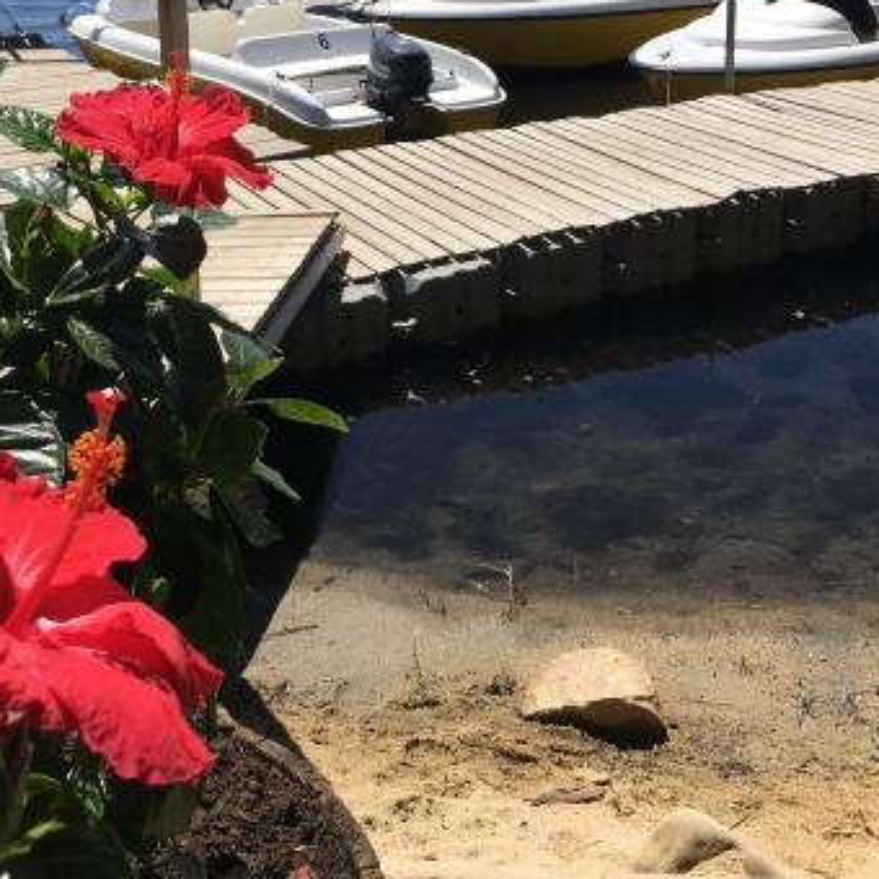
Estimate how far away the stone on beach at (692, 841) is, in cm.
340.6
